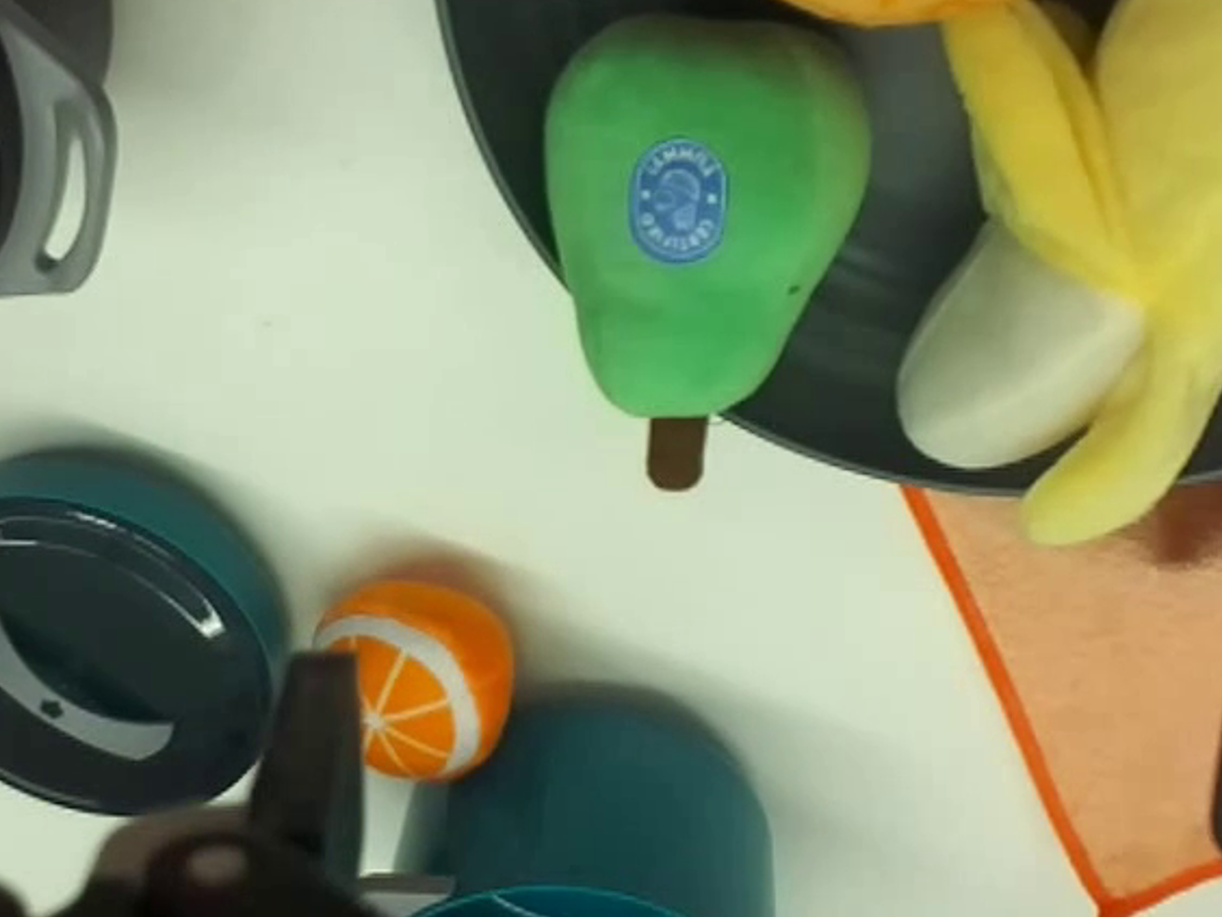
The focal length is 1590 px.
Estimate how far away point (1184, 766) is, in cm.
43.4
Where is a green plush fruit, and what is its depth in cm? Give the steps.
Location: (709, 118)
Endpoints: (707, 22), (707, 415)
Size in pixels = 415 - 22 = 393 px
True size ≈ 7.6 cm
Depth = focal length * true size / size in pixels = 1590 * 7.6 / 393 = 30.7 cm
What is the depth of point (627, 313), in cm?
31.2
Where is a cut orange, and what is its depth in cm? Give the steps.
Location: (430, 642)
Endpoints: (385, 581), (468, 768)
Size in pixels = sqrt((468 - 385)^2 + (768 - 581)^2) = 205 px
True size ≈ 5.4 cm
Depth = focal length * true size / size in pixels = 1590 * 5.4 / 205 = 41.9 cm
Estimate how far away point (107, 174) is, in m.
0.302
